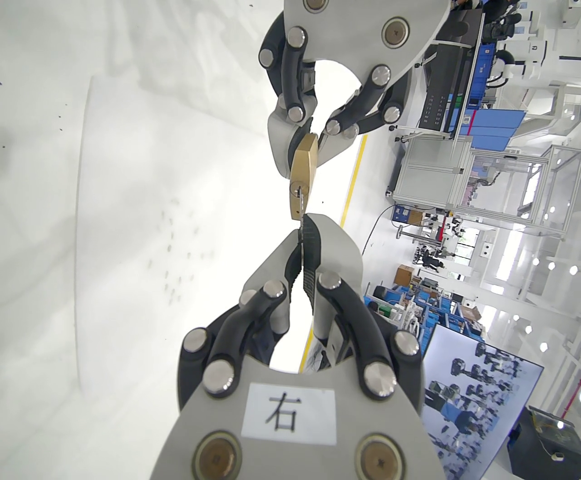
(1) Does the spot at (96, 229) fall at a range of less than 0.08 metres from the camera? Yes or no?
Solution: no
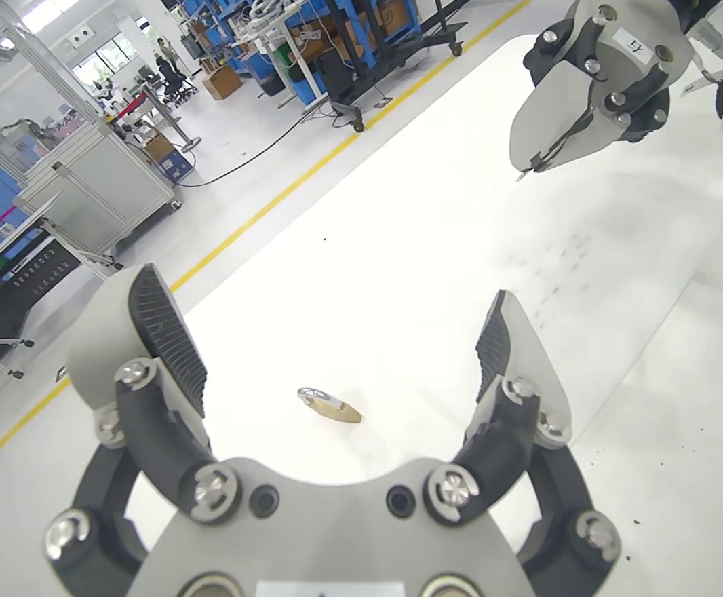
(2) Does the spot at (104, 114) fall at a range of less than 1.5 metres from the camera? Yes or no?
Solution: no
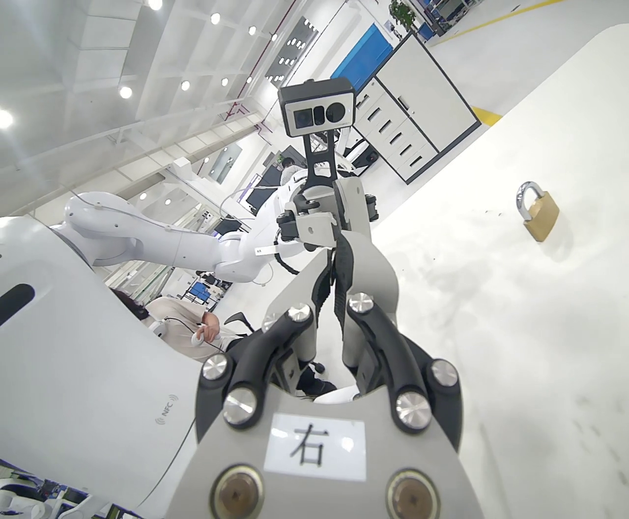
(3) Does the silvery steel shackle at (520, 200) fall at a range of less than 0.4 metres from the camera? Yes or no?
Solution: yes
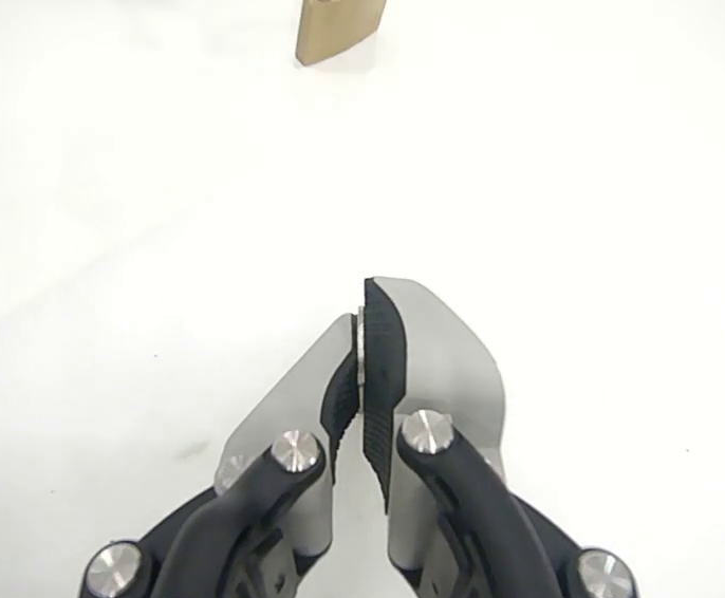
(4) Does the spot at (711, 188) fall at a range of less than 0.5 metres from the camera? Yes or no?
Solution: yes
